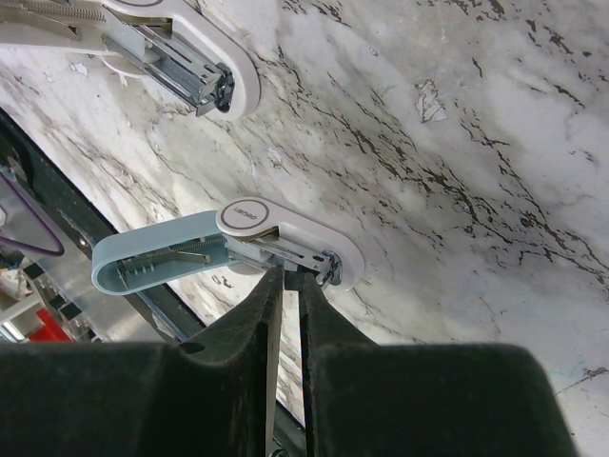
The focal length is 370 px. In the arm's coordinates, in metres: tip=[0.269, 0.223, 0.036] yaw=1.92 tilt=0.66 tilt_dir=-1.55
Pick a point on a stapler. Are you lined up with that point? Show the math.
Stapler: at (254, 232)
Where the gripper would land, going straight down: (296, 276)
Gap right in the image ≈ -0.022 m
Gap up in the image ≈ 0.011 m
Image right, in the arm's axes = (cos(yaw), sin(yaw)) = (cos(1.92), sin(1.92)) = (-0.342, 0.940)
Image up, in the arm's axes = (-sin(yaw), cos(yaw)) = (-0.940, -0.342)
Move = gap right * image right + gap up * image up = -0.022 * (-0.342, 0.940) + 0.011 * (-0.940, -0.342) = (-0.003, -0.024) m
Target = tip + move = (0.269, 0.223) + (-0.003, -0.024) = (0.266, 0.199) m
Distance to move = sqrt((-0.003)^2 + (-0.024)^2) = 0.024 m
Lined up (within 0.02 m)? 0.024 >= 0.02, so no
